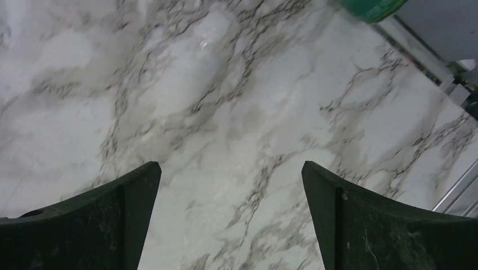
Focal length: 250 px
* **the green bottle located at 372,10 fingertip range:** 17 cm
